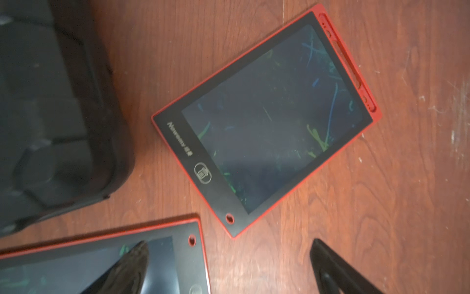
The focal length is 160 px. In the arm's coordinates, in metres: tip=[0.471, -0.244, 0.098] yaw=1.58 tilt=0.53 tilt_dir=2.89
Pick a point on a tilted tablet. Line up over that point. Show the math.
Tilted tablet: at (266, 122)
Spot straight below the gripper: (221, 206)
Offset right in the image ≈ 0.049 m
Offset up in the image ≈ 0.083 m
Image right, in the arm's axes = (cos(yaw), sin(yaw)) = (cos(1.58), sin(1.58)) = (-0.009, 1.000)
Image up, in the arm's axes = (-sin(yaw), cos(yaw)) = (-1.000, -0.009)
Move = offset right * image right + offset up * image up = 0.049 * (-0.009, 1.000) + 0.083 * (-1.000, -0.009) = (-0.083, 0.048) m
Goal = tip + move = (0.471, -0.244) + (-0.083, 0.048) = (0.388, -0.196) m
Distance to move = sqrt((-0.083)^2 + 0.048^2) = 0.096 m
Lined up before the move (within 0.02 m)? 0.096 >= 0.02, so no
